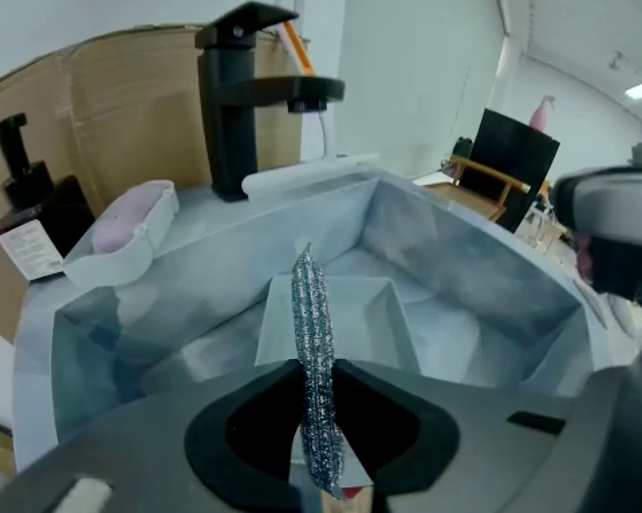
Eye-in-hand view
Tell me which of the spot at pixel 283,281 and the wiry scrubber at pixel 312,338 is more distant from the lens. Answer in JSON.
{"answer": "spot at pixel 283,281"}

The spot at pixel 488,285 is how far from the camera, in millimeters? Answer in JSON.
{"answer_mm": 236}

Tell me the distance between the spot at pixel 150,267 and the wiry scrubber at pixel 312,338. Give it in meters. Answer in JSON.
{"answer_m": 0.139}

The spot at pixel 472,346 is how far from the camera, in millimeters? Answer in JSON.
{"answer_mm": 226}

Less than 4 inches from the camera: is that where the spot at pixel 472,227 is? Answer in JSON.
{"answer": false}

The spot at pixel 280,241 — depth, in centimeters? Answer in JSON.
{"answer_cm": 22.8}

